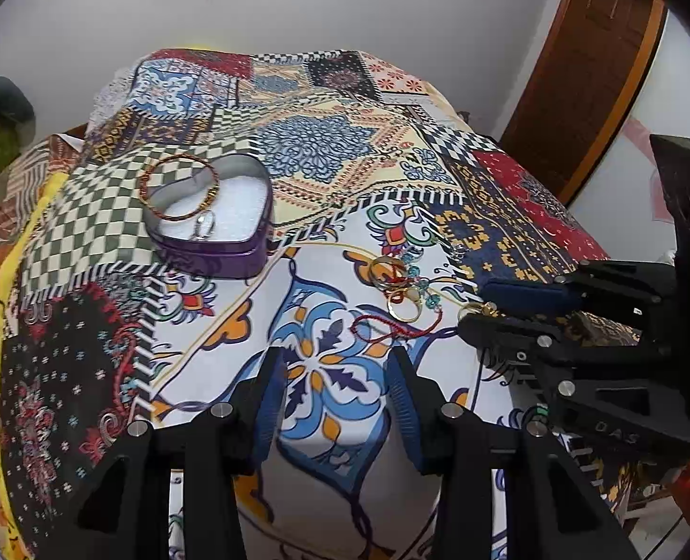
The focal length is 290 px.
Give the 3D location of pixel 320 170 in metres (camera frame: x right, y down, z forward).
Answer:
(-0.022, -0.099, 0.251)

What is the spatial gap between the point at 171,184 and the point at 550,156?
2.029 metres

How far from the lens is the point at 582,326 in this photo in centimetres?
13.4

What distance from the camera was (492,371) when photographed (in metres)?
0.124

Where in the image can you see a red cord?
[385,329]

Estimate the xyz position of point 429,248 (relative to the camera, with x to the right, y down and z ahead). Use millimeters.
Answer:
(53, -20, 178)

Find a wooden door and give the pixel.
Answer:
(589, 71)

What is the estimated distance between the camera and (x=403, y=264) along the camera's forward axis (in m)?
0.167

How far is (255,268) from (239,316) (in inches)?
1.37

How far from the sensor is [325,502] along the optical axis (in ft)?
0.276

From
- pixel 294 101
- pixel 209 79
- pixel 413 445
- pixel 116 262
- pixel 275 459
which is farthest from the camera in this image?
pixel 209 79

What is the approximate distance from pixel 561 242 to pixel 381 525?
28.3 cm

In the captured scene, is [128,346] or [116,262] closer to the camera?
[128,346]

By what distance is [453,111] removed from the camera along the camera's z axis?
59.1cm

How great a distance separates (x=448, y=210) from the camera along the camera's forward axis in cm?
21.1

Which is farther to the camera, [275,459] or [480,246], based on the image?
[480,246]

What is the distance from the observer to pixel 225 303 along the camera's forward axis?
0.169 metres

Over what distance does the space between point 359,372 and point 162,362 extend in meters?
0.107

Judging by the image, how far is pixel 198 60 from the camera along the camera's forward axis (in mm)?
433

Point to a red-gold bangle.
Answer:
(180, 189)

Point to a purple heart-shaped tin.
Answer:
(216, 249)
